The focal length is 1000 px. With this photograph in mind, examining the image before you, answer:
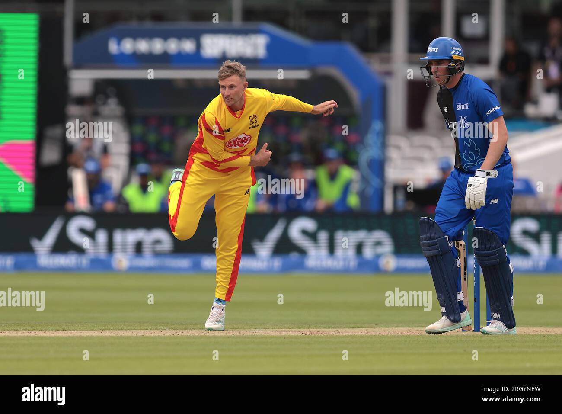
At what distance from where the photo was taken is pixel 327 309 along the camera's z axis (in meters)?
11.5

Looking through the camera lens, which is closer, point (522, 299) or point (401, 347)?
point (401, 347)

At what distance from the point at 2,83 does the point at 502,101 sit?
39.4 ft

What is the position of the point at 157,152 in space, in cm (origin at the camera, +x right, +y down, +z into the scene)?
(-303, -133, 2441)

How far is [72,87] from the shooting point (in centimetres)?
2539

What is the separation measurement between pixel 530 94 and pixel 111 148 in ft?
34.5

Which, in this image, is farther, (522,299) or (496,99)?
(522,299)

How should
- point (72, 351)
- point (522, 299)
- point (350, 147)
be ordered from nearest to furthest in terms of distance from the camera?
point (72, 351) < point (522, 299) < point (350, 147)

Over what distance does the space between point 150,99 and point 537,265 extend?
1105cm

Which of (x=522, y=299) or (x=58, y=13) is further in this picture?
(x=58, y=13)

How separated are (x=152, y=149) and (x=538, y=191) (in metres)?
9.23

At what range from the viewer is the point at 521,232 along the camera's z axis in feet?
57.5

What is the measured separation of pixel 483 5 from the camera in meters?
27.9

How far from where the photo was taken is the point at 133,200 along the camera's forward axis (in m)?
19.0

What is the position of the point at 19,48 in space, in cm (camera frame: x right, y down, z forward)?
(-496, -301, 1897)

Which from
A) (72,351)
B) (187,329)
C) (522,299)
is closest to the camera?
(72,351)

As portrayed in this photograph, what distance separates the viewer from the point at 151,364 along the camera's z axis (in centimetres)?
726

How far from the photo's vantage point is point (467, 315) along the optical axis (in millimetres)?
9039

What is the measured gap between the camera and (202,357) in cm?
753

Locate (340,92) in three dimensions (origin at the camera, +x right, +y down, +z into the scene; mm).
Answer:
(1437, -2789, 24312)

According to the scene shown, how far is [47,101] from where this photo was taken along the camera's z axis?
19328 millimetres

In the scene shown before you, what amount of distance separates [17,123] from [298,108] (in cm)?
1100

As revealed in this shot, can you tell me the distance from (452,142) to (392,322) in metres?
15.3
